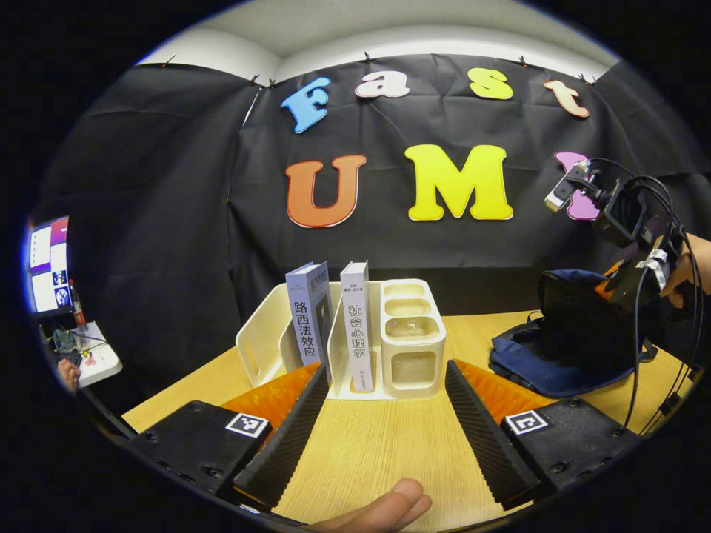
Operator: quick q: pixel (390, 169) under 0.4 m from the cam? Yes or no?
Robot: no
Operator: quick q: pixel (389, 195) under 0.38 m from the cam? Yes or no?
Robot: no
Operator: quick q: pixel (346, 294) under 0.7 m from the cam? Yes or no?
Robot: yes
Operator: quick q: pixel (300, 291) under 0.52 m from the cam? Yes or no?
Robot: yes
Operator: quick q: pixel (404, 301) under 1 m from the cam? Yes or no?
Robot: yes
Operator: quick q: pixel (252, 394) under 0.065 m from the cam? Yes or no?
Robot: no
